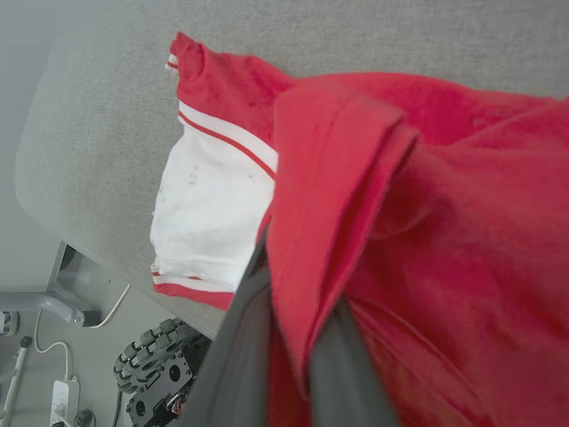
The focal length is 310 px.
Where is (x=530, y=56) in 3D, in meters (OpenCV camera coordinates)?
(0.115, -0.074, 0.138)

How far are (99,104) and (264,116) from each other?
252 millimetres

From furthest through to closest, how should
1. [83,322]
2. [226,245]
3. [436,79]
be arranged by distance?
1. [83,322]
2. [226,245]
3. [436,79]

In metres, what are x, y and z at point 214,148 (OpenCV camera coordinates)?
(-0.049, -0.046, 0.214)

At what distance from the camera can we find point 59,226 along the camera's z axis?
0.374 m

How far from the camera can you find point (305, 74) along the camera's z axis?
20.1 cm

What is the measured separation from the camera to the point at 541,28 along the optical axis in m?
0.137

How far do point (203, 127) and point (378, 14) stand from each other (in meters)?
0.132

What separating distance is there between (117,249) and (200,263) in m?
0.136

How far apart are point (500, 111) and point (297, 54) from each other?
130mm

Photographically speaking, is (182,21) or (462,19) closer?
(462,19)

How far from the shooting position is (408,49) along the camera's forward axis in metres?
0.168

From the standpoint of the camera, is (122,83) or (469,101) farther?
(122,83)

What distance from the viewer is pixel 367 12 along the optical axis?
0.608 feet

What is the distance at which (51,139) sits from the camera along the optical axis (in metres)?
0.406

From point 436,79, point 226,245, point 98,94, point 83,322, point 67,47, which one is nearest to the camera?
point 436,79

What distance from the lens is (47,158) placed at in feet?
1.320

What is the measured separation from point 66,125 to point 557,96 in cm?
47.8

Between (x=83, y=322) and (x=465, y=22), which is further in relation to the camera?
(x=83, y=322)

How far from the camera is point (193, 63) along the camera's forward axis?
0.672 ft

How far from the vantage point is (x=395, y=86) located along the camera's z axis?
159 millimetres

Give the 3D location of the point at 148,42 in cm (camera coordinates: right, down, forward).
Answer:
(-13.9, -17.5, 31.0)

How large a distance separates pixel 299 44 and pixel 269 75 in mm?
35
